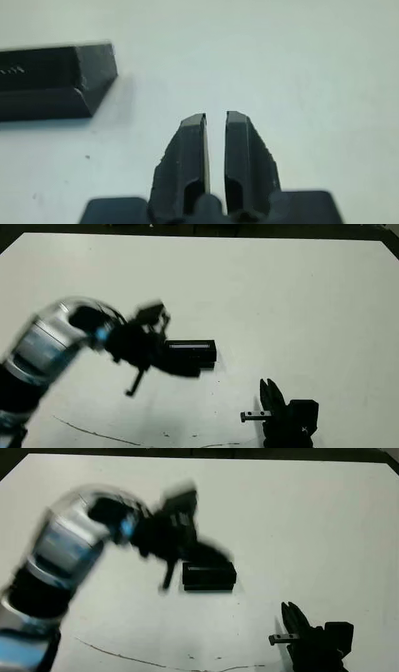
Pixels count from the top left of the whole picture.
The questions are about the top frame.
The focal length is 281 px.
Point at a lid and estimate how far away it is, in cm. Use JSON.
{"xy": [7, 68], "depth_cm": 20.1}
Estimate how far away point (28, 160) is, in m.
0.192
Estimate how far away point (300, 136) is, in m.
0.182
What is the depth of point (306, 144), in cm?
17.7
